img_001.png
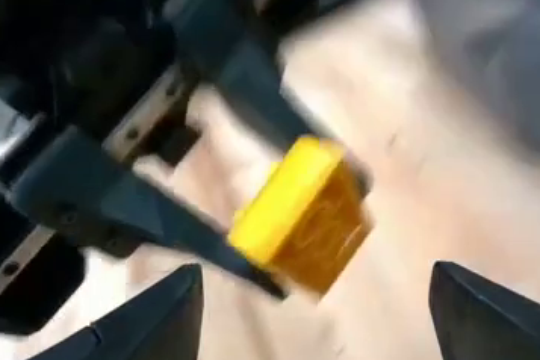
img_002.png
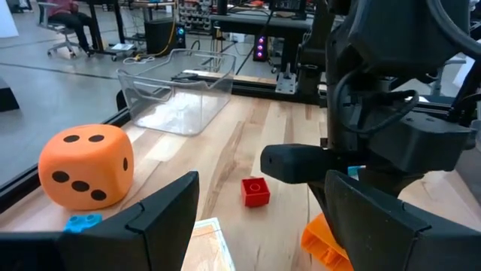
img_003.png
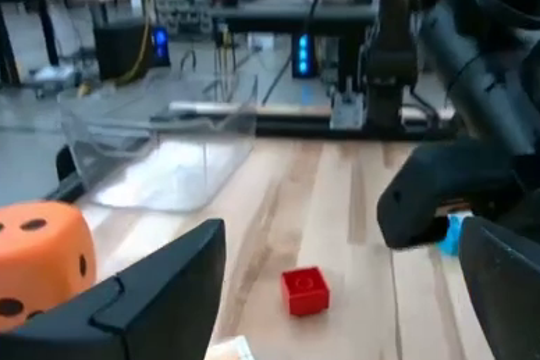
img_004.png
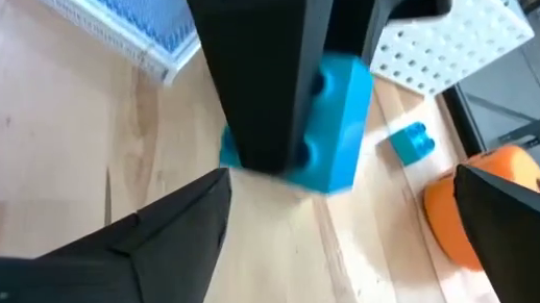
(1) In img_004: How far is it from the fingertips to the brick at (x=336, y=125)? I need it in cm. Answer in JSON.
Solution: {"result_cm": 3.7}
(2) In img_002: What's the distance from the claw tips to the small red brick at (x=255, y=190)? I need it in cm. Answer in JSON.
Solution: {"result_cm": 20.7}
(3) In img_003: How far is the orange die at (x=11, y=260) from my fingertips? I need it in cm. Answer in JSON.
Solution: {"result_cm": 27.8}
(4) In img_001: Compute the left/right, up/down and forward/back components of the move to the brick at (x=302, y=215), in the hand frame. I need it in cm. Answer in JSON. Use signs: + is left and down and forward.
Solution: {"left_cm": 0.4, "down_cm": -1.3, "forward_cm": 0.8}
